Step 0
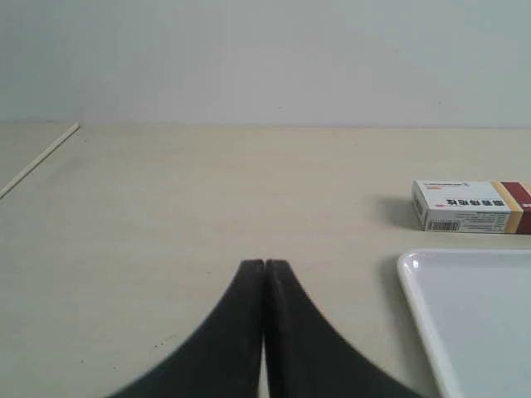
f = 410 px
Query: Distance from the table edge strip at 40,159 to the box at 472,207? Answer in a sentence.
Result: The straight-line distance between the box at 472,207 and the table edge strip at 40,159 is 23.0 inches.
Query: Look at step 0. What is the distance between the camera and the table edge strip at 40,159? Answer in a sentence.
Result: Along the camera's viewing axis, the table edge strip at 40,159 is 24.2 inches out.
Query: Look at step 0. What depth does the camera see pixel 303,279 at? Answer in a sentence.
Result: The image puts pixel 303,279 at a depth of 15.2 inches.
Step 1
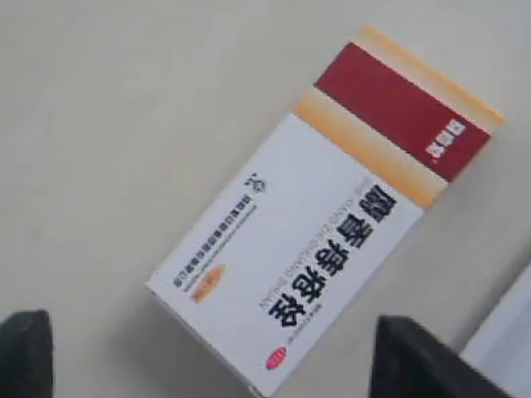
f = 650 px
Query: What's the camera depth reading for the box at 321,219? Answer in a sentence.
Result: The depth of the box at 321,219 is 9.0 inches.
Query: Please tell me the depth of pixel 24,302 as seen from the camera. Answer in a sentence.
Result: Pixel 24,302 is at a depth of 11.0 inches.
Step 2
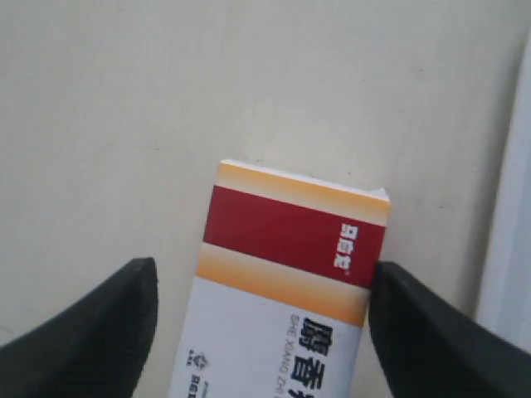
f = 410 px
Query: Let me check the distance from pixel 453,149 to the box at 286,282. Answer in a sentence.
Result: A straight line from pixel 453,149 to the box at 286,282 would be 3.2 inches long.
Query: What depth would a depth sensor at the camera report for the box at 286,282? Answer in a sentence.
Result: The box at 286,282 lies at roughly 5.2 inches from the camera.
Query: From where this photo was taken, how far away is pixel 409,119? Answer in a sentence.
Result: Pixel 409,119 lies at roughly 6.2 inches from the camera.
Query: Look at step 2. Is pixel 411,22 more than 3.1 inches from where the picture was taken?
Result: yes
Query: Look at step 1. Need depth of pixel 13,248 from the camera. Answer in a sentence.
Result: The camera is separated from pixel 13,248 by 11.2 inches.
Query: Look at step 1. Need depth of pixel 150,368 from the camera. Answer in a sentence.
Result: Seen from the camera, pixel 150,368 lies at a depth of 10.3 inches.
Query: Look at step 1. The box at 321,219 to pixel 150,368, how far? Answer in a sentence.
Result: The segment joining the box at 321,219 and pixel 150,368 has a length of 3.8 inches.
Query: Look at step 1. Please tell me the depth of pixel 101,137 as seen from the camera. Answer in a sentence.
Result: Relative to the camera, pixel 101,137 sits at a depth of 11.3 inches.
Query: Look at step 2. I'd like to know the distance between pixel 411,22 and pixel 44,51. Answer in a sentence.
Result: Measured in 3D, the distance from pixel 411,22 to pixel 44,51 is 6.8 inches.
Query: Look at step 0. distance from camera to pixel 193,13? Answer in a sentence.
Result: The z-distance from the camera to pixel 193,13 is 23.6 inches.
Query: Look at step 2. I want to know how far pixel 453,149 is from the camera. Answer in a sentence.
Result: In camera coordinates, pixel 453,149 has a depth of 6.0 inches.
